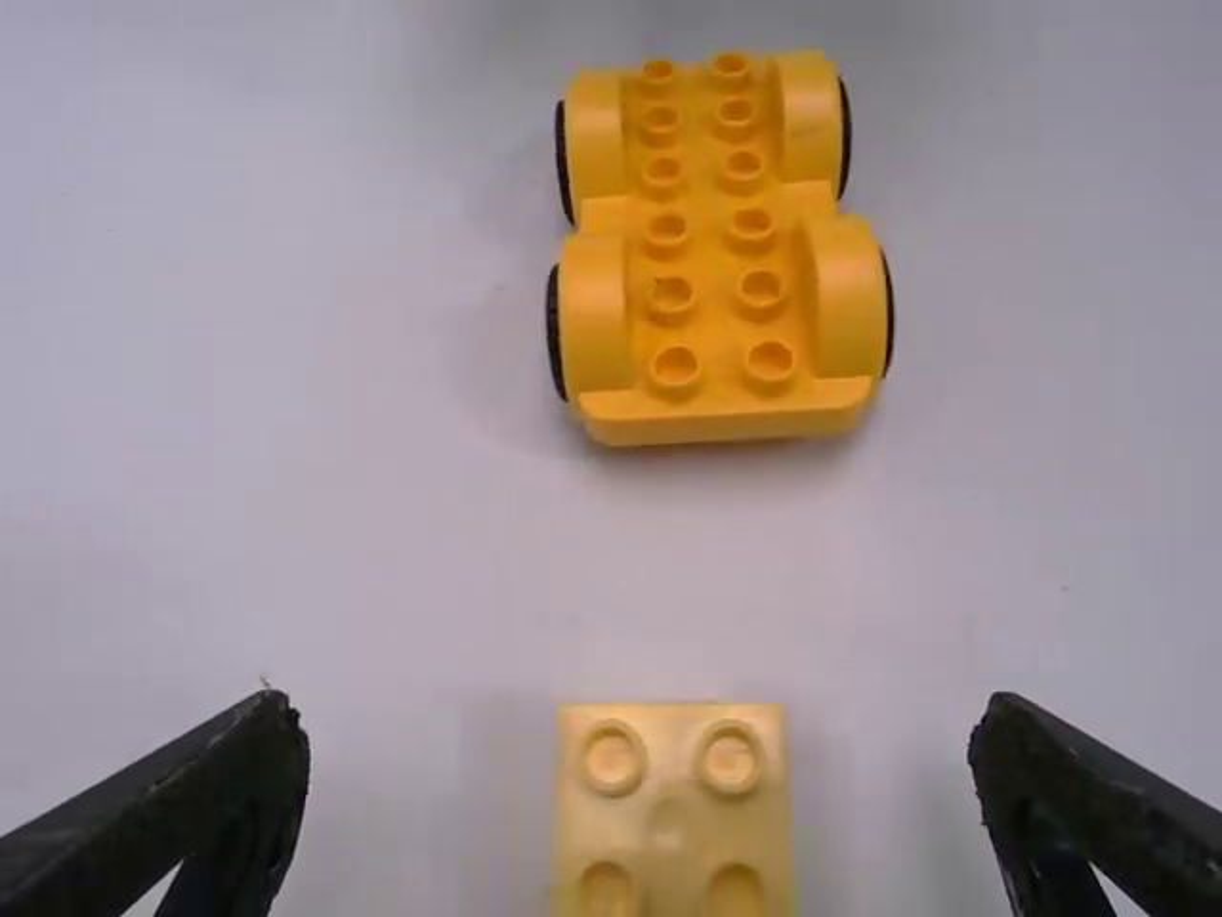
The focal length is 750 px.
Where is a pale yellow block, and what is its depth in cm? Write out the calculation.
Position in the image: (669, 812)
Edges: (556, 809), (791, 809)
Size in pixels = 791 - 556 = 235 px
Real size ~ 3.1 cm
Depth = focal length * real size / size in pixels = 750 * 3.1 / 235 = 9.9 cm
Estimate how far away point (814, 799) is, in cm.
11.5
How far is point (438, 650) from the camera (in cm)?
13.1
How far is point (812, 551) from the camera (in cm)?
13.4
